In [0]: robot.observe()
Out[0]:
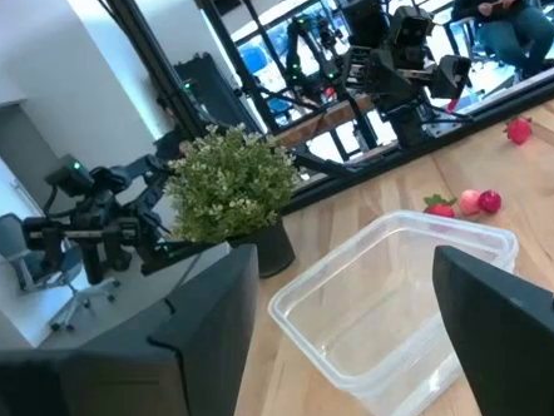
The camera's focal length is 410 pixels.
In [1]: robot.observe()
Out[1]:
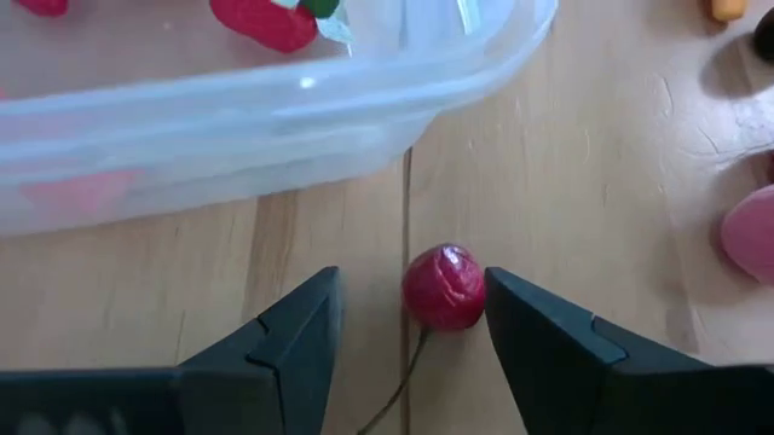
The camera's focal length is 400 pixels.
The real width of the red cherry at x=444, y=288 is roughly 2cm.
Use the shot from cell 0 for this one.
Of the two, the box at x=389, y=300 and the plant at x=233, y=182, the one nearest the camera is the box.
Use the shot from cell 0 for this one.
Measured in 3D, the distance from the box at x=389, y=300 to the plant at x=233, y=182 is 23cm.
